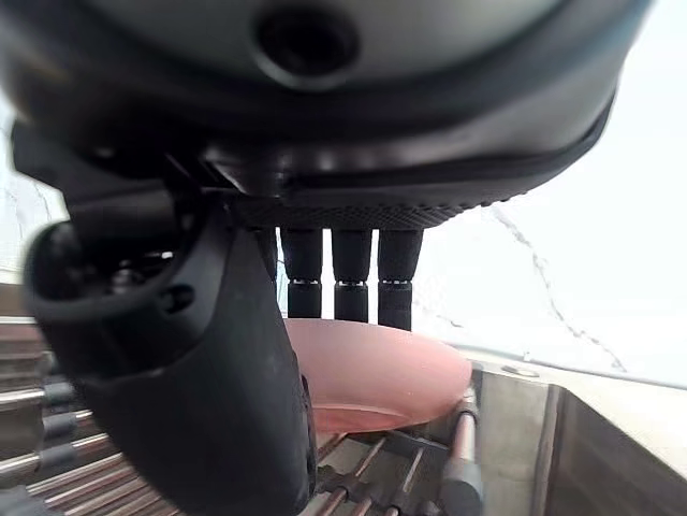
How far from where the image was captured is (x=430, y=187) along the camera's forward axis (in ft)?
0.207

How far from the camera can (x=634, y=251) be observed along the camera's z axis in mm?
358

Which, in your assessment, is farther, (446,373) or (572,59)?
(446,373)

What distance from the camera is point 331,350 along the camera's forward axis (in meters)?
0.121

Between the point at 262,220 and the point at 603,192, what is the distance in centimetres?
43.7

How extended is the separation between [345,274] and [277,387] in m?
0.060

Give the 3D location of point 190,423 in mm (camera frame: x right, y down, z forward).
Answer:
(-29, 29, 61)

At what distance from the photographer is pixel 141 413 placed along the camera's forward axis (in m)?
0.057

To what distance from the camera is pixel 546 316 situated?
0.392 meters

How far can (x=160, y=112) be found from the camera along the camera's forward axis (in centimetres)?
4.8

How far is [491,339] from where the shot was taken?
0.415 m

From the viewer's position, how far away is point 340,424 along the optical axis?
12.8 cm

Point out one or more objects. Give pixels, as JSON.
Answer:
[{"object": "pink plate", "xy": [376, 371]}]

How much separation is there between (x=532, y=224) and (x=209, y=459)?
43.2 cm

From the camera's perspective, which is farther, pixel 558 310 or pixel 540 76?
pixel 558 310

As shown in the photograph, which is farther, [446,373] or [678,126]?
[678,126]

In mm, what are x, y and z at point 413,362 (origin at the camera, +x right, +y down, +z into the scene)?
(28, 37, 129)

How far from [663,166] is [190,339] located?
489 millimetres
